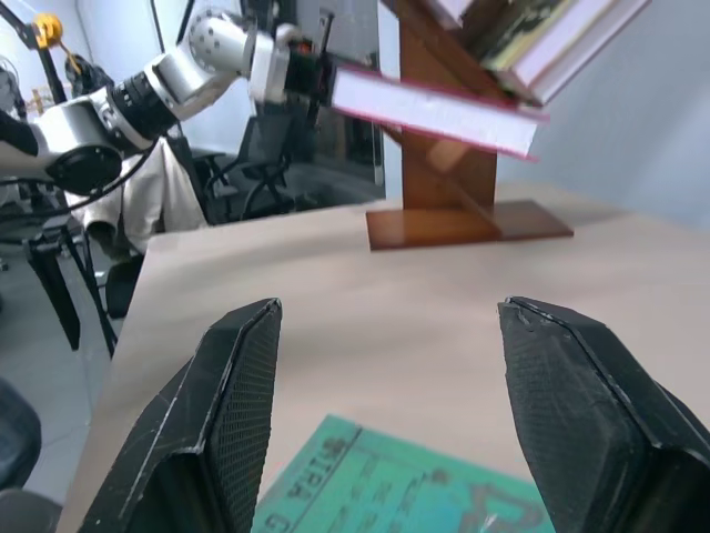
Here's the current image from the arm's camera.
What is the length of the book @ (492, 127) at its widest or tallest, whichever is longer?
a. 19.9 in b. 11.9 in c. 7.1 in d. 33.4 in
c.
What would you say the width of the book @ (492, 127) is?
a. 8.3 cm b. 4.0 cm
b.
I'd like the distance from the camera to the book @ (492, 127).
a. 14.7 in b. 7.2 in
a.
